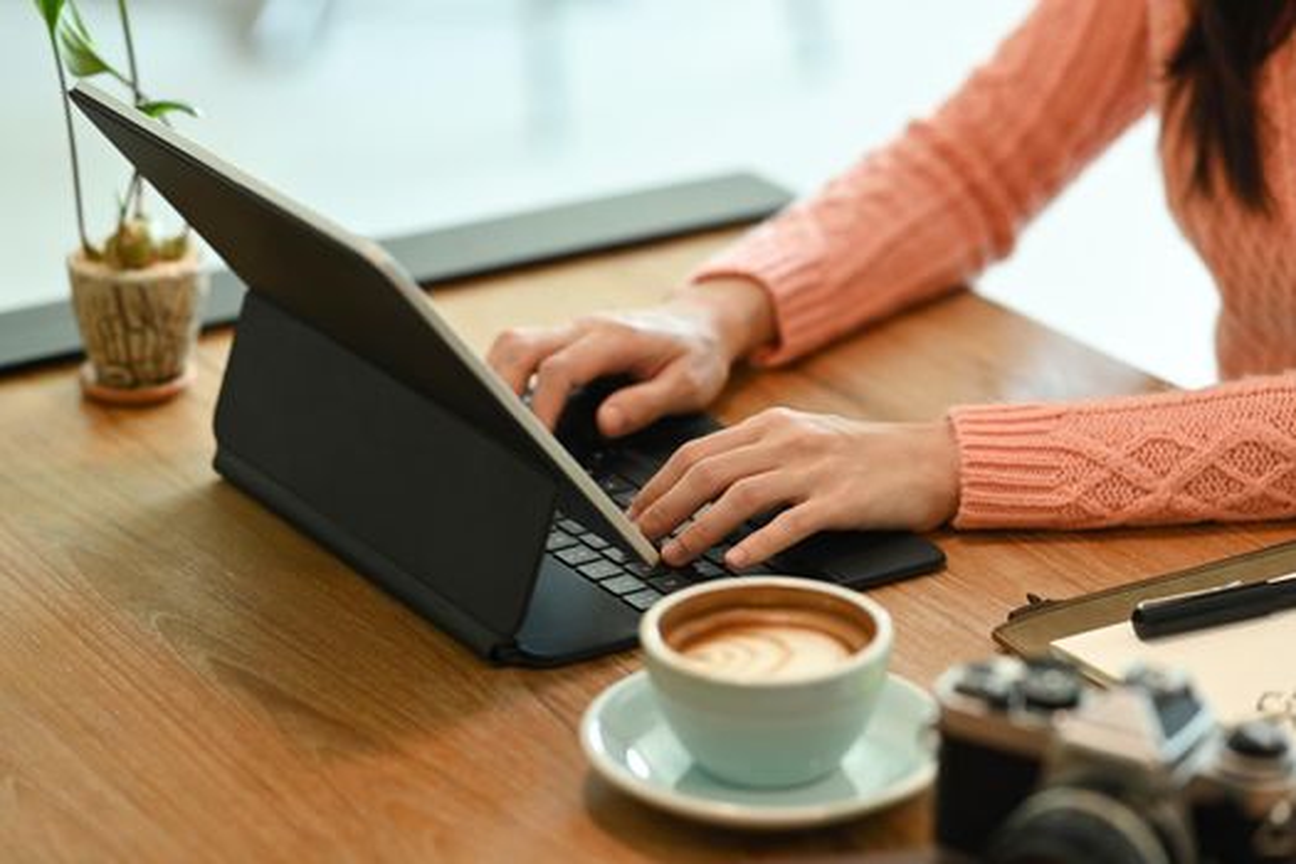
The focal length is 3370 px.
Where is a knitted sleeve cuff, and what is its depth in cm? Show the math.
Location: (781, 290)
Opposite edges: (744, 240), (810, 346)
Apparent size = sqrt((810 - 744)^2 + (346 - 240)^2) = 125 px
Real size ≈ 7.3 cm
Distance from the camera = focal length * real size / apparent size = 3370 * 7.3 / 125 = 196.8 cm
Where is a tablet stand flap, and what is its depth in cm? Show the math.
Location: (383, 475)
Opposite edges: (230, 356), (529, 596)
Apparent size = sqrt((529 - 230)^2 + (596 - 356)^2) = 383 px
Real size ≈ 18.7 cm
Distance from the camera = focal length * real size / apparent size = 3370 * 18.7 / 383 = 164.5 cm
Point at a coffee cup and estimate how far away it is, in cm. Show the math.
Location: (766, 675)
Opposite edges: (648, 670), (884, 677)
Apparent size = sqrt((884 - 648)^2 + (677 - 670)^2) = 236 px
Real size ≈ 10.0 cm
Distance from the camera = focal length * real size / apparent size = 3370 * 10.0 / 236 = 142.8 cm
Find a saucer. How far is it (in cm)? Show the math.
Location: (714, 801)
Opposite edges: (586, 754), (934, 768)
Apparent size = sqrt((934 - 586)^2 + (768 - 754)^2) = 348 px
Real size ≈ 15.0 cm
Distance from the camera = focal length * real size / apparent size = 3370 * 15.0 / 348 = 145.3 cm
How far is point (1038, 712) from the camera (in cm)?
128.1
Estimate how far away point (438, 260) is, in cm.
206.1
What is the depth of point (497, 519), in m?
1.568
